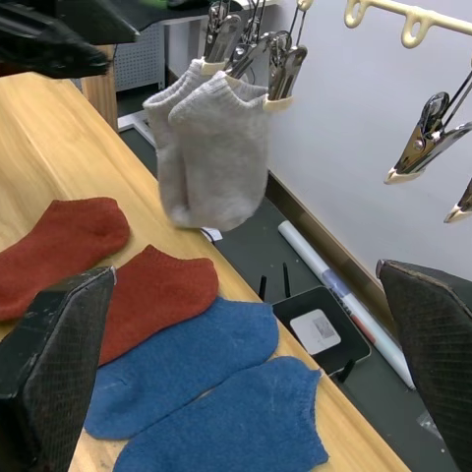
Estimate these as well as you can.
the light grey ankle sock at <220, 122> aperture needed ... 0.073 m
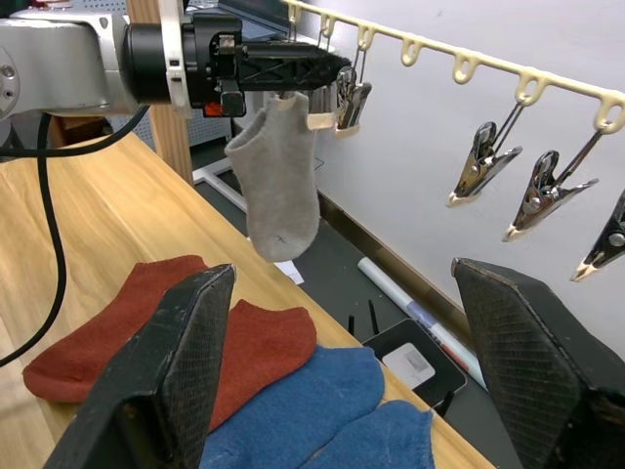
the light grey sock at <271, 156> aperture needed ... 0.065 m
